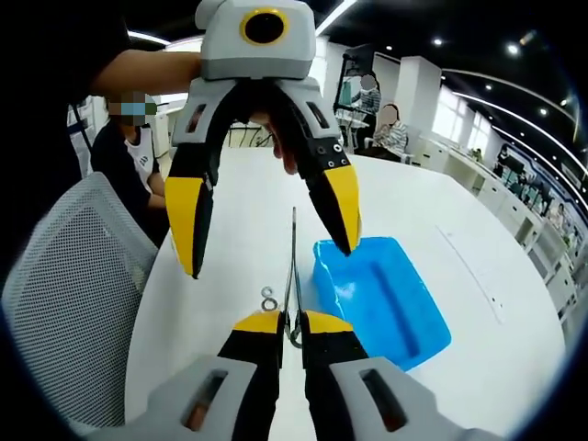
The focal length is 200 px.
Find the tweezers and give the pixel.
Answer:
[292, 266]

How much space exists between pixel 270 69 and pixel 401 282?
10.53 inches

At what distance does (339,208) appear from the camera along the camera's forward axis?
102 millimetres

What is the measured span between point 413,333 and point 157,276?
0.34m

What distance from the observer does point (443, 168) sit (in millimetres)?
2250

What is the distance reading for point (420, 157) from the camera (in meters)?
3.28

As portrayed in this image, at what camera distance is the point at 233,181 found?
1.430ft

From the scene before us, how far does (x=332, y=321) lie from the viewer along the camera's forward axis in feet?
0.30

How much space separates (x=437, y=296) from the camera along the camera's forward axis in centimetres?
23.1

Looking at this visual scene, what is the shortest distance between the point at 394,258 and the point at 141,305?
340 mm

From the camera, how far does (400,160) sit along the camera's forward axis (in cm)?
183.0

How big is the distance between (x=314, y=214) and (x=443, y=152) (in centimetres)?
311.6

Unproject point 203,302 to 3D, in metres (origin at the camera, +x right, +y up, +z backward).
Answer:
(-0.109, -0.093, -0.197)

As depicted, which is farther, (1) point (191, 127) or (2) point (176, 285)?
(2) point (176, 285)

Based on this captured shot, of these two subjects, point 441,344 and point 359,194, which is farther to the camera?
point 359,194

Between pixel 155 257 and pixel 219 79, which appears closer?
pixel 219 79

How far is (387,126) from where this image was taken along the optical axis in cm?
188.0

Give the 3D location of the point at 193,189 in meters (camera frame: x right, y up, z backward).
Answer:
(-0.051, 0.017, -0.086)
